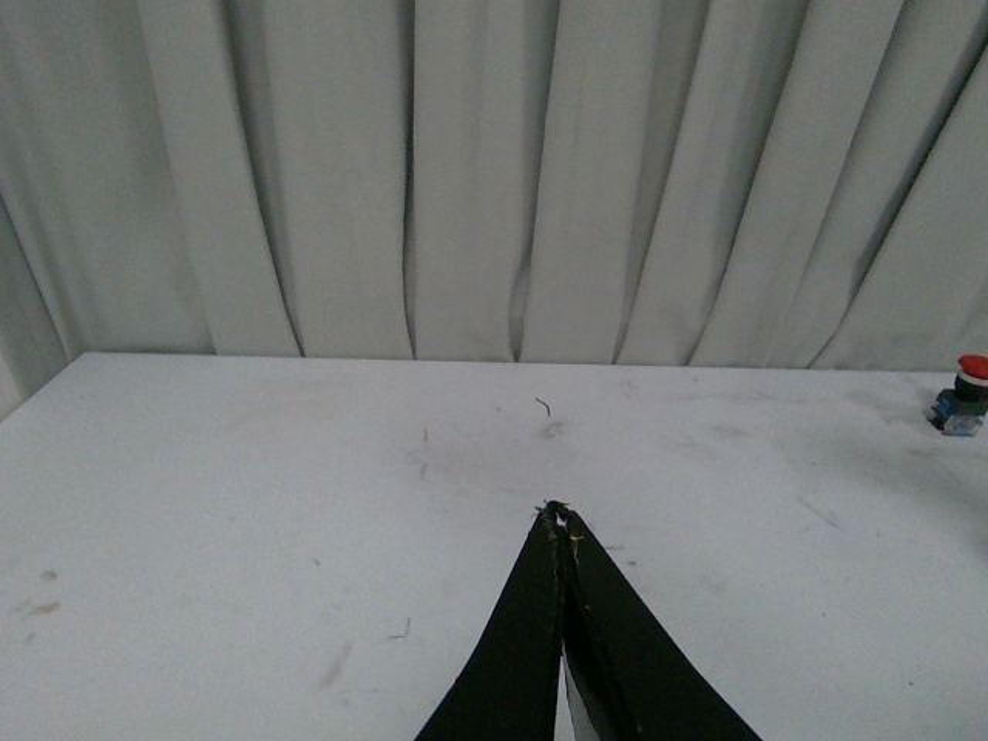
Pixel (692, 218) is 18.2 centimetres above the table.
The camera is 35.1 centimetres above the table.
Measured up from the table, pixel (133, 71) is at 29.1 centimetres.
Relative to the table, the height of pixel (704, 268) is 12.9 centimetres.
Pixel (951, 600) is 0.0 centimetres above the table.
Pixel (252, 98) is 27.3 centimetres above the table.
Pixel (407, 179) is 20.8 centimetres above the table.
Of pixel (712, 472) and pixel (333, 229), pixel (333, 229) is higher.
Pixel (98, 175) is 20.4 centimetres above the table.
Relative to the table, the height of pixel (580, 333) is 4.8 centimetres.
